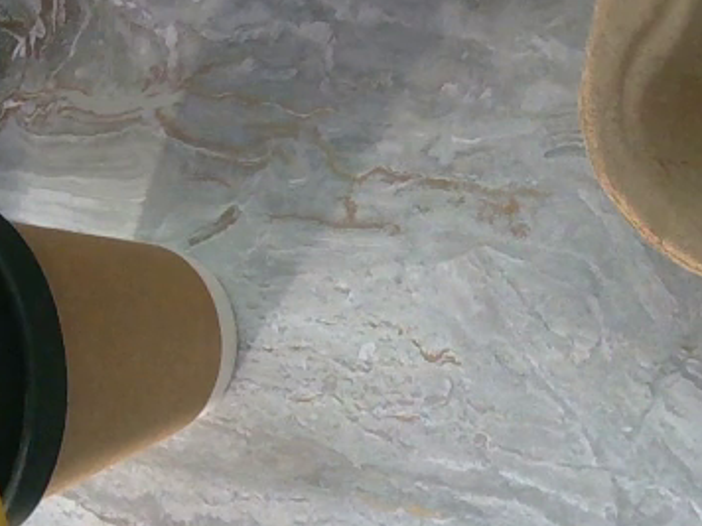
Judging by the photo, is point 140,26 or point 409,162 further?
point 140,26

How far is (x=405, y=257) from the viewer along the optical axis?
233 millimetres

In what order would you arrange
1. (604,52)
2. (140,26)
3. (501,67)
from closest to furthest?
(604,52), (501,67), (140,26)

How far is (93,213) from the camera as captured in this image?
0.293m

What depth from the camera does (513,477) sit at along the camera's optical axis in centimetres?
21.9

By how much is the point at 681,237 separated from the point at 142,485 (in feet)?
0.706

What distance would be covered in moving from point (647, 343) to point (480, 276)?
49mm

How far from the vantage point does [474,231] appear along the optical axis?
0.731ft

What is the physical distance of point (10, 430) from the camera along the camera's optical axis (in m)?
0.172

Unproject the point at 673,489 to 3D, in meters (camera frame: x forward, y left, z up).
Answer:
(0.199, -0.084, -0.059)

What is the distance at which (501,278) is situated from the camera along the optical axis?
0.219 m

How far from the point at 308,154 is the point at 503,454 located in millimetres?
110

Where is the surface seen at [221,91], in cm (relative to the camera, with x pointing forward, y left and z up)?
(26.4, 4.4, 5.9)

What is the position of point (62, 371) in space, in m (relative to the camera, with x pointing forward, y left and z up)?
(0.181, 0.067, -0.025)

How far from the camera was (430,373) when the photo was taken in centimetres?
23.0

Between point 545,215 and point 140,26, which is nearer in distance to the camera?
point 545,215

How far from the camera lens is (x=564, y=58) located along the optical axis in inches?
8.23

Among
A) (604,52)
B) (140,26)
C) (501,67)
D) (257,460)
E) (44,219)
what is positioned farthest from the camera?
(44,219)

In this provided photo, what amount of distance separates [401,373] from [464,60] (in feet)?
0.313

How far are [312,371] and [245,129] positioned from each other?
0.084 meters

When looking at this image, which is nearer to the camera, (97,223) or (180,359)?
(180,359)

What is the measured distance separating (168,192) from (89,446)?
0.108m

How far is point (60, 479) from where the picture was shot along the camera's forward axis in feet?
0.617
